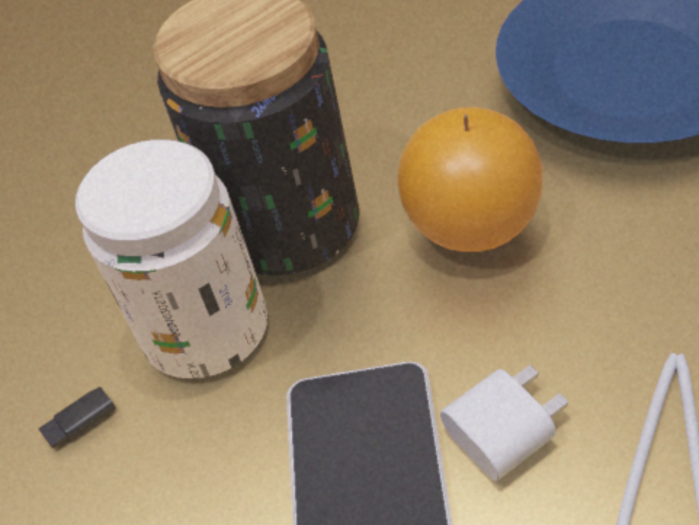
<question>how far away is the plate at (634, 54) from the plug at (77, 418)
Round it.</question>
<answer>41 cm</answer>
<question>Which has the larger depth value, the plug at (77, 418) or the plate at (634, 54)?</question>
<answer>the plate</answer>
<question>Looking at this photo, what's the depth of the charger at (502, 421)? Round it.</question>
<answer>47 cm</answer>
